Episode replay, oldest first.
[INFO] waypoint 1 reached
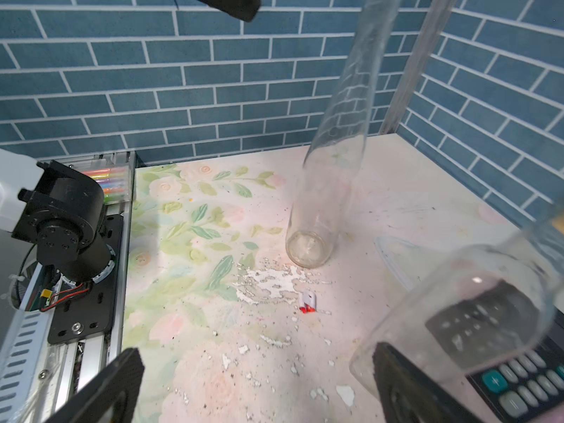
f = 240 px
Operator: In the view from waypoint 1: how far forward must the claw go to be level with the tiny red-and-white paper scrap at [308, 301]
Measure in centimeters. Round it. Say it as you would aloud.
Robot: nineteen centimetres
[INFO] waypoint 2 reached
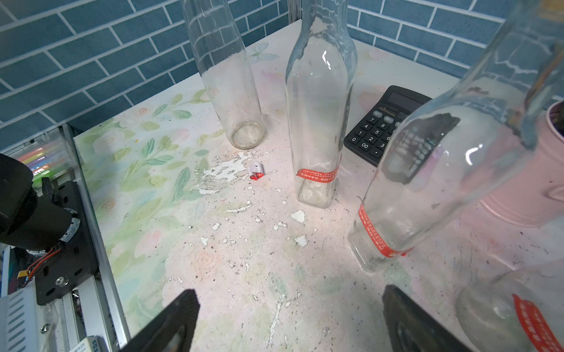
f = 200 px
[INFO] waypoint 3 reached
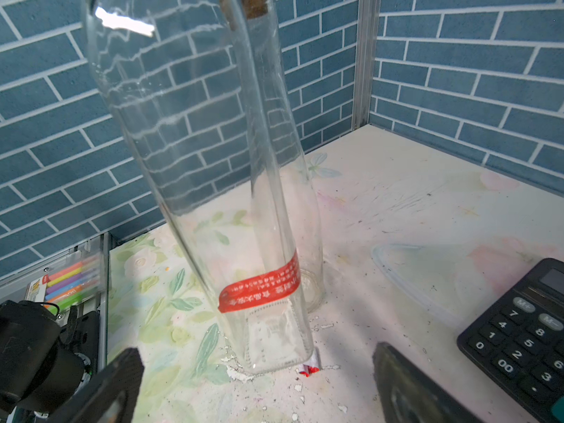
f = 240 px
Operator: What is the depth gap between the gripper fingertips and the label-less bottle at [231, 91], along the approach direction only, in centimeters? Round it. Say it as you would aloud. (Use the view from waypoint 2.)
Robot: twenty-six centimetres
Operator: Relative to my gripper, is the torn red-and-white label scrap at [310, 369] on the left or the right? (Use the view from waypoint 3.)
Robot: right
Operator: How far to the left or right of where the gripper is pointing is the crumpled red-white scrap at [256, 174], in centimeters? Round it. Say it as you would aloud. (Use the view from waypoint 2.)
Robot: five centimetres to the left
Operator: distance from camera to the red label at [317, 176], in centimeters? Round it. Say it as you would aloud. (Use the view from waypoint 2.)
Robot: twenty-four centimetres
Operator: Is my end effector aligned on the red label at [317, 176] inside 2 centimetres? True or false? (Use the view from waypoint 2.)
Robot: false
